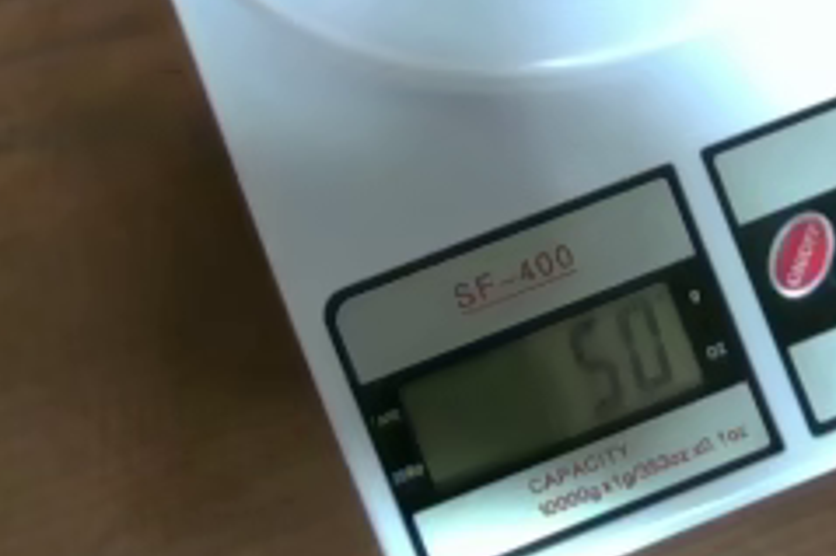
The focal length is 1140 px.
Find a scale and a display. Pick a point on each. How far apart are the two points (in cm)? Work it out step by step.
Scale: pixel (694, 208), depth ≈ 20.6 cm
Display: pixel (599, 365), depth ≈ 20.4 cm
Difference in the image plane ≈ 3.3 cm
Depth difference = 20.6 - 20.4 = 0.2 cm
Distance = √(difference in the image plane² + depth difference²) = √(3.3² + 0.2²) = 3.3 cm
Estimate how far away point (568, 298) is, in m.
0.20
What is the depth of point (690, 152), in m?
0.21
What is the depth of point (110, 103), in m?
0.23
